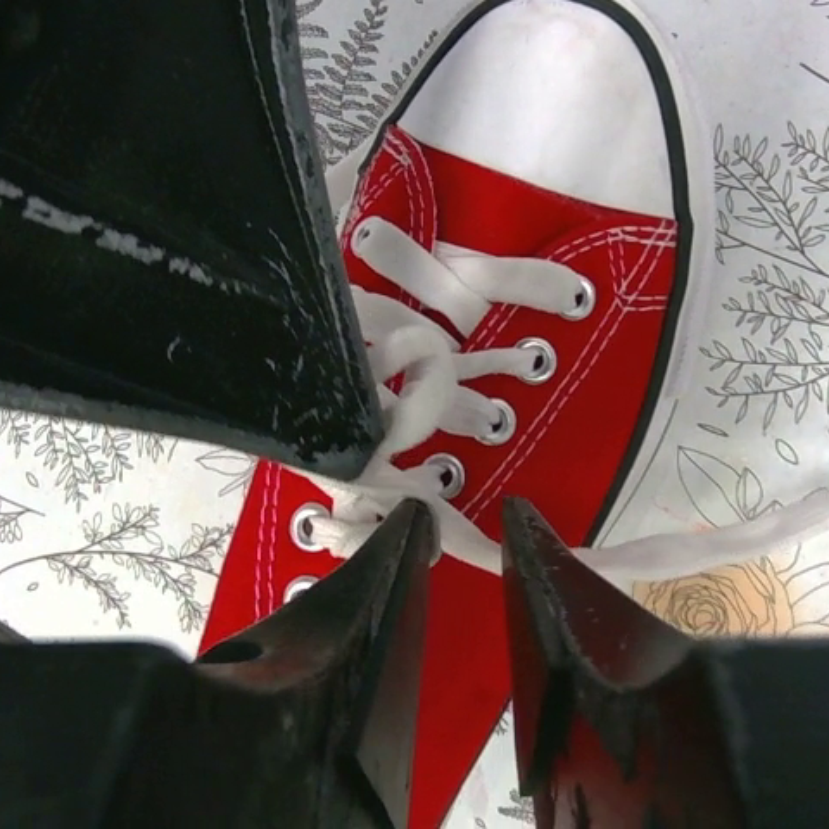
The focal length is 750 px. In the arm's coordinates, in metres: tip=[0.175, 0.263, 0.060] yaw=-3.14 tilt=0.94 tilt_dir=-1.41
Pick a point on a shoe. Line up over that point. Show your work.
Shoe: at (524, 197)
Where the gripper would land: (474, 511)
Gap right in the image ≈ 0.011 m
Gap up in the image ≈ 0.068 m
Image right, in the arm's axes = (cos(yaw), sin(yaw)) = (cos(-3.14), sin(-3.14)) = (-1.000, -0.002)
Image up, in the arm's axes = (-sin(yaw), cos(yaw)) = (0.002, -1.000)
Move = gap right × image right + gap up × image up = 0.011 × (-1.000, -0.002) + 0.068 × (0.002, -1.000) = (-0.011, -0.068) m
Target = tip + move = (0.175, 0.263) + (-0.011, -0.068) = (0.164, 0.195) m
Length of the move = √((-0.011)² + (-0.068)²) = 0.069 m
Lined up before the move (within 0.02 m)? 0.069 ≥ 0.02, so no
